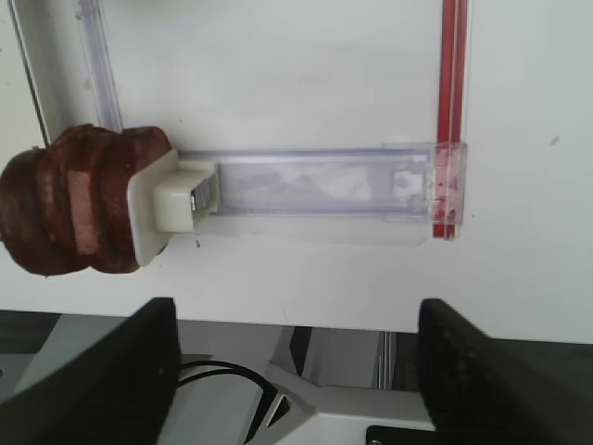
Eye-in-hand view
distance from camera to point 450,381 (centimetres)? Tell me briefly. Answer: The camera is 10 centimeters from point 450,381.
Which is nearest the camera out of point 367,88 and point 6,406? Tell me briefly. Answer: I'd say point 6,406.
Could you estimate how far point 131,336 is from the camera (centimetres)? Tell me briefly. Answer: That's 10 centimeters.
nearer the camera? point 335,36 or point 208,261
Tell me briefly. Answer: Looks like point 335,36.
